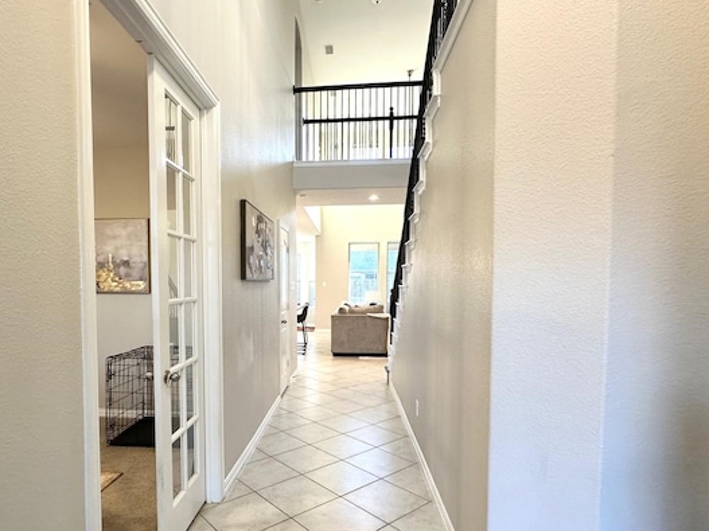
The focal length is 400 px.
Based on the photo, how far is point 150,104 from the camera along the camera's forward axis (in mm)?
1858

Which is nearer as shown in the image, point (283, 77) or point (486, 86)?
point (486, 86)

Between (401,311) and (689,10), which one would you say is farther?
(401,311)

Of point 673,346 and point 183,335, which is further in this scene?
point 183,335

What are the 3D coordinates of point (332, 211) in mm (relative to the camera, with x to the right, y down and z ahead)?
(-580, -1415, 10716)

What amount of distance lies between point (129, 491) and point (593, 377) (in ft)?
9.10

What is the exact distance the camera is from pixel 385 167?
5452mm

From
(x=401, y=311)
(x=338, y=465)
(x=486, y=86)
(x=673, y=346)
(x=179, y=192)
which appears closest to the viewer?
(x=673, y=346)

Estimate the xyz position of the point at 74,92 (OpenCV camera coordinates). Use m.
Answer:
(-0.81, -0.50, 1.17)

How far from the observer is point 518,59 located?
1.48 m

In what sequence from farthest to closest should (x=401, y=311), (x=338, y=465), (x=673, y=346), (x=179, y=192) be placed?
(x=401, y=311)
(x=338, y=465)
(x=179, y=192)
(x=673, y=346)

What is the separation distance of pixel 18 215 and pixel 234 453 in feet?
7.05

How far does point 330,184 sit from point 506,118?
4077mm

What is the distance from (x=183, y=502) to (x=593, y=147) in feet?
8.07

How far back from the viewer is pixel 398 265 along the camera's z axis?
4216mm

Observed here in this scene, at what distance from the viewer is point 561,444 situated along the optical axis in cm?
139

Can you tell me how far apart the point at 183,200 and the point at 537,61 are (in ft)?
5.72

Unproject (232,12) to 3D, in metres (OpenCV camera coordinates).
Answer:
(-0.81, -1.67, 2.72)

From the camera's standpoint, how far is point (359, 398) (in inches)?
179

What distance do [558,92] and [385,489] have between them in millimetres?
2414

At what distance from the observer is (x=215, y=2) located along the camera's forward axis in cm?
241

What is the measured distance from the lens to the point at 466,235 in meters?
1.86

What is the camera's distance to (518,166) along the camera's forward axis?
4.80 feet
